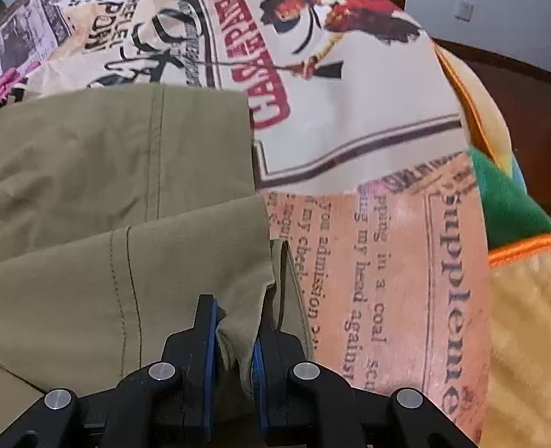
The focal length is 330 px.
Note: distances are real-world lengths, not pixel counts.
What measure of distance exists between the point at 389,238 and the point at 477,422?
4.22 inches

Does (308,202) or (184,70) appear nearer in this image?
(308,202)

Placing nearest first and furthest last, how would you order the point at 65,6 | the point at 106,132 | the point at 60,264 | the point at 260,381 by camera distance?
the point at 260,381
the point at 60,264
the point at 106,132
the point at 65,6

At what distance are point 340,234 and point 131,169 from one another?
131 mm

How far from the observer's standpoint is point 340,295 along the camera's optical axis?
0.535ft

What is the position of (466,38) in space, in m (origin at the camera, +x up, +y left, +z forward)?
(0.864, -0.944, 1.224)

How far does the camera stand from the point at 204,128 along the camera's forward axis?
0.21 metres

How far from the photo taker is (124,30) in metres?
0.34

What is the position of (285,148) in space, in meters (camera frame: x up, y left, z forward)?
(0.050, -0.007, 0.218)

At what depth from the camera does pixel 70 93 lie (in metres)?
0.20

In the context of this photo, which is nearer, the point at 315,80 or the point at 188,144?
the point at 188,144

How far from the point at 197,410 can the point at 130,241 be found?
0.09m

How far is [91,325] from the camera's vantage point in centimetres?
12.1

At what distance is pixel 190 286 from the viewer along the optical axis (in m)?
0.13

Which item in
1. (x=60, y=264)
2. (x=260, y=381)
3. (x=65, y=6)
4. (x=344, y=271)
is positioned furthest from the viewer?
(x=65, y=6)

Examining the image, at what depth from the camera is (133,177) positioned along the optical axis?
189mm

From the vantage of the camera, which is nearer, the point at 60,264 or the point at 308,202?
the point at 60,264

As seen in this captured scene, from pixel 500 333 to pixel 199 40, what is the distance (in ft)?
1.14

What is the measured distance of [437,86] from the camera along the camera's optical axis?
20.9 centimetres

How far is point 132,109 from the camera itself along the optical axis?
20.1 cm

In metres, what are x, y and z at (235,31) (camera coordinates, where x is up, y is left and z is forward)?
(0.193, 0.035, 0.296)

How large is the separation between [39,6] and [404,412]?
66.1cm

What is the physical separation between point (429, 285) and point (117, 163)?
19.1 centimetres
